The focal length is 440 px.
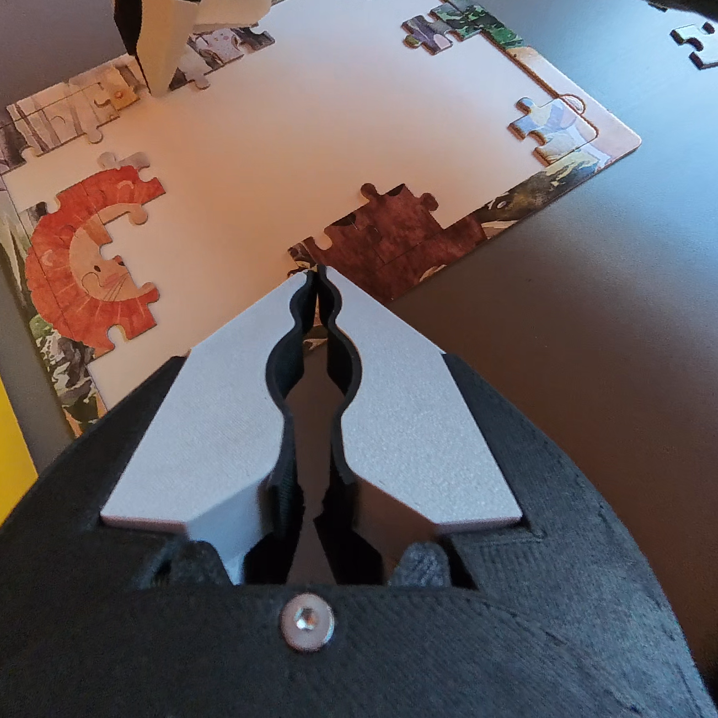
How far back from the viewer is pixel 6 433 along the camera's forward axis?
15.8 cm

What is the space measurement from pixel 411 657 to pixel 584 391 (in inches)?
6.47

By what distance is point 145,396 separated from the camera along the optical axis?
0.084 m

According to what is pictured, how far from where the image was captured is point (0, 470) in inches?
5.61

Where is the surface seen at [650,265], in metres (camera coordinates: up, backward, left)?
(0.045, -0.209, -0.129)

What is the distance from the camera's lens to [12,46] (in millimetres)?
231

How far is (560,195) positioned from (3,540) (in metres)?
0.239

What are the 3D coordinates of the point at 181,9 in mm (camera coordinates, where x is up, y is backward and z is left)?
(153, -171, 78)

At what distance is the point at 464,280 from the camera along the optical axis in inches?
7.99

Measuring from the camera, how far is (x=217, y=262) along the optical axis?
0.199 metres

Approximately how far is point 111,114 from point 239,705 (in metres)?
0.272

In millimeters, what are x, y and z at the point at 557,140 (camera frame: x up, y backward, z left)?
(115, -227, -100)

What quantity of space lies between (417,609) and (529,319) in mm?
165

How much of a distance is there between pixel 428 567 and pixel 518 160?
217 mm

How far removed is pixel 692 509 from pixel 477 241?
0.131 metres

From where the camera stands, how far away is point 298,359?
0.353ft

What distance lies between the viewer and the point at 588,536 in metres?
0.069

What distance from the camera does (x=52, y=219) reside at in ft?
0.658
